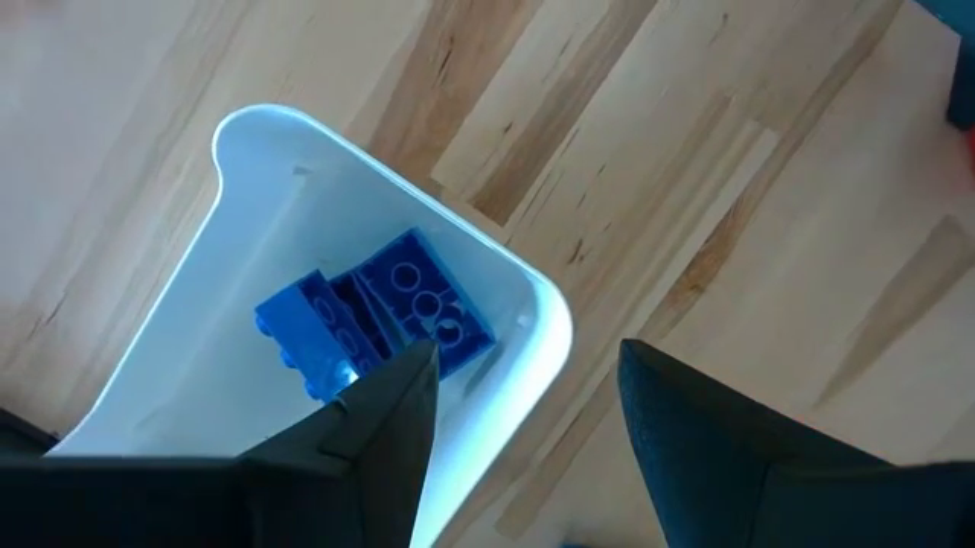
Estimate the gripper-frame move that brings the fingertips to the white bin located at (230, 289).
left: 0.139 meters, down: 0.032 meters, forward: 0.128 meters
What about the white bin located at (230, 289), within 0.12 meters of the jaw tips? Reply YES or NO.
NO
